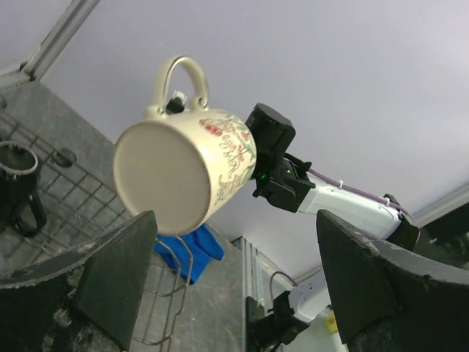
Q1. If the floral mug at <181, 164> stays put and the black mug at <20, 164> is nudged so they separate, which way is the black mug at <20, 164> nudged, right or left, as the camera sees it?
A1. left

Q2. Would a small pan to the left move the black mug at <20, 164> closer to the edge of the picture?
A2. no

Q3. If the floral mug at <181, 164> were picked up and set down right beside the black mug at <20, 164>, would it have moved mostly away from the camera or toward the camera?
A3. away from the camera

